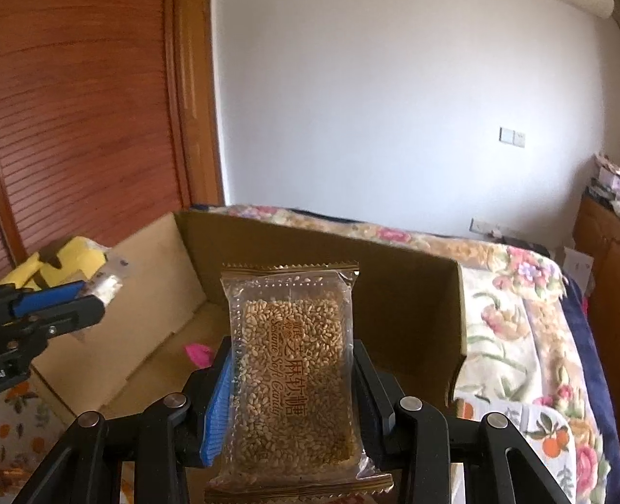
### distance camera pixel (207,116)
approx. 1832 millimetres

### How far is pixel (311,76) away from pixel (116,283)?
approx. 1852 millimetres

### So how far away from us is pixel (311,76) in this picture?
approx. 1638 millimetres

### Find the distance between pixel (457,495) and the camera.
approx. 156 millimetres

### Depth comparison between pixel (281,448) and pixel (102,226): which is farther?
pixel (102,226)

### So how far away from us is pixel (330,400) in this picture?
approx. 95 millimetres

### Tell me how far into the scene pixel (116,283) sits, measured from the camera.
approx. 162 millimetres

